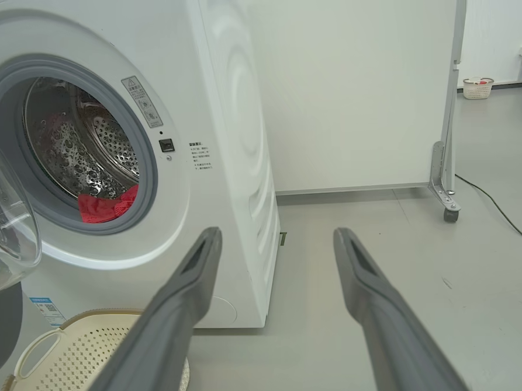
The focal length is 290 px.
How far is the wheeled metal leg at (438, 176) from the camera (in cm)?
94.5
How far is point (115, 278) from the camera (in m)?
0.590
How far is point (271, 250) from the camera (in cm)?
77.6
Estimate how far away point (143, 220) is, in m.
0.527
